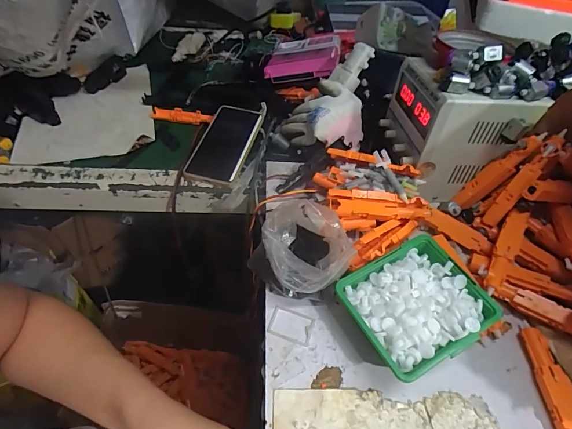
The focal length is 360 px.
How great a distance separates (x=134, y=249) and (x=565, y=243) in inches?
35.45

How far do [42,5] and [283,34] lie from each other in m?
0.469

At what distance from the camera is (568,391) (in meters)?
0.341

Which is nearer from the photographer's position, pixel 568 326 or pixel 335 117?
pixel 568 326

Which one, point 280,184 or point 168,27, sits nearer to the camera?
point 280,184

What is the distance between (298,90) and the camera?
639 mm

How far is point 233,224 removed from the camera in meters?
0.876

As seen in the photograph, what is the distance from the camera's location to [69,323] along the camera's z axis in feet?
1.088

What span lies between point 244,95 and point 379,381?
50.0 centimetres

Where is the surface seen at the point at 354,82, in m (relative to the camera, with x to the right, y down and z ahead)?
(0.104, -0.200, 0.551)

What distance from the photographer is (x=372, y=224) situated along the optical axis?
434 mm

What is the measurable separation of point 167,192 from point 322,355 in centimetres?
30.4

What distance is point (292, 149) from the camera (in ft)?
1.882

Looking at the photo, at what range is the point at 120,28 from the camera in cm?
62.7

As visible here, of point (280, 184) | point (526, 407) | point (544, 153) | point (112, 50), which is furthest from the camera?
point (112, 50)

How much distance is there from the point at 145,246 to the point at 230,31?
0.572m

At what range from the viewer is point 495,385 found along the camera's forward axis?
36.0cm

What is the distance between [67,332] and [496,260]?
0.443m

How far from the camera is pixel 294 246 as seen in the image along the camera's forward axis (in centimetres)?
41.6

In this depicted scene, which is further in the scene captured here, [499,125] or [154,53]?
[154,53]

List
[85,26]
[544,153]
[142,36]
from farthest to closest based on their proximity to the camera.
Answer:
[142,36], [85,26], [544,153]

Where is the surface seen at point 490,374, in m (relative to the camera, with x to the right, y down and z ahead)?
(0.207, 0.161, 0.367)

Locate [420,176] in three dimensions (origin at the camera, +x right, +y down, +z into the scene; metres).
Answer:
(0.167, -0.047, 0.451)
